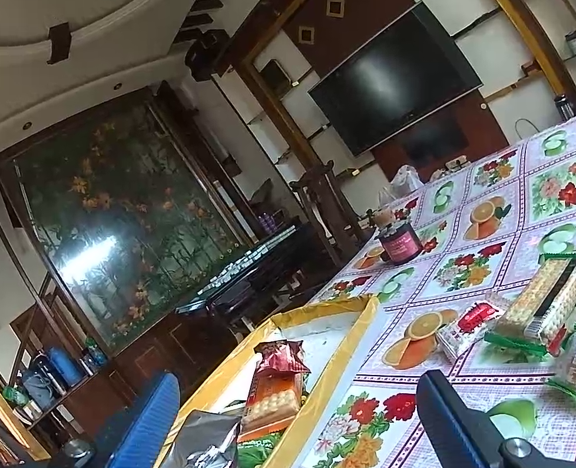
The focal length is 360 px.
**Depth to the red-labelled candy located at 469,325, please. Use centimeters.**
26.3 cm

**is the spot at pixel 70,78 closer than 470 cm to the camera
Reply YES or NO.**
YES

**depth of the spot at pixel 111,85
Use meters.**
3.055 m

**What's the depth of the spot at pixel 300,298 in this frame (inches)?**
73.5 in

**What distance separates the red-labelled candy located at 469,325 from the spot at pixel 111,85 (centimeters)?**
371.1 cm

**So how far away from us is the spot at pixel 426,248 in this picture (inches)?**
21.8 in

